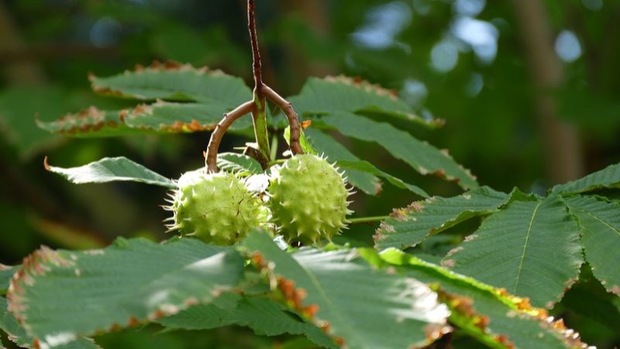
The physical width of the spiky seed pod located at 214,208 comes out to 53 millimeters.
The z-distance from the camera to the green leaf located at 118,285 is 532 millimeters.
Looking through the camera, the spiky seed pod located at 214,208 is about 672 millimeters away.
